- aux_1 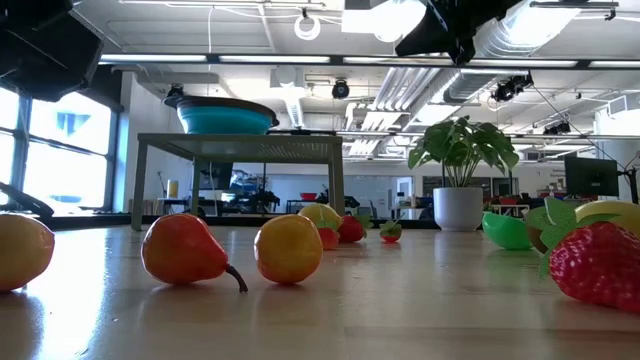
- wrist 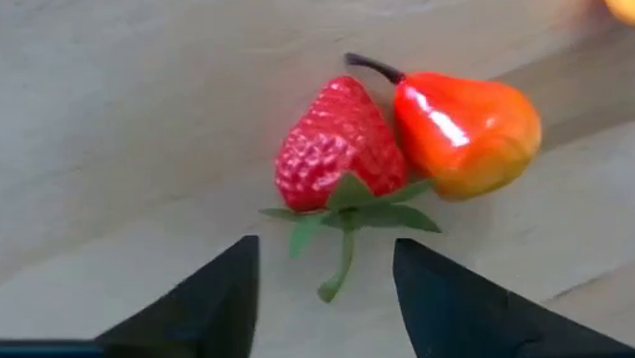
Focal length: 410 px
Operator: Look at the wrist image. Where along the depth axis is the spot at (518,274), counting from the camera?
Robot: Maybe 14.2 cm.
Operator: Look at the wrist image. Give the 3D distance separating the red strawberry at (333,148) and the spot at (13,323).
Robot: Best guess: 10.7 cm.
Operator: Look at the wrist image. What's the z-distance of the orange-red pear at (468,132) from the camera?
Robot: I'd estimate 9.5 cm.
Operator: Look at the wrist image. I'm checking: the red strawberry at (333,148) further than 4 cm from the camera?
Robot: Yes
